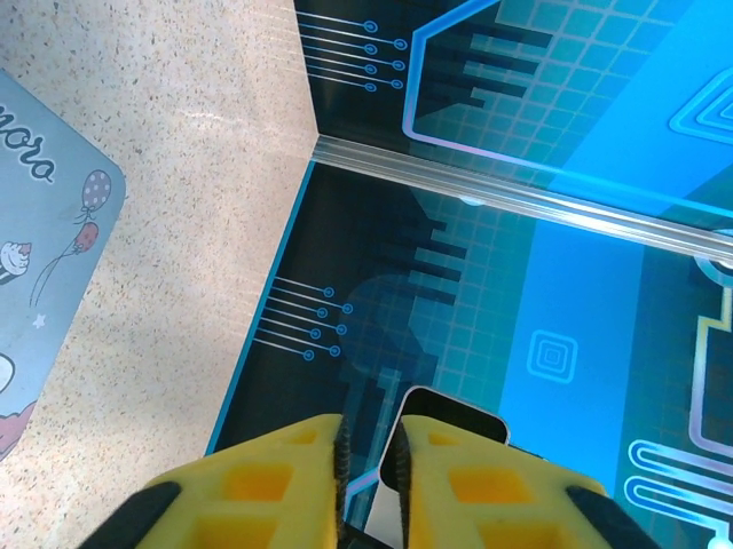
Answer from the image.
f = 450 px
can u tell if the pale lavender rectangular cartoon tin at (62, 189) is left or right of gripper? Left.
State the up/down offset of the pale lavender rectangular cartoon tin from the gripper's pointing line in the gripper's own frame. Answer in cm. Up 2.7 centimetres.
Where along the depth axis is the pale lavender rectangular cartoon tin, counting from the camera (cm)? 16.2 centimetres.
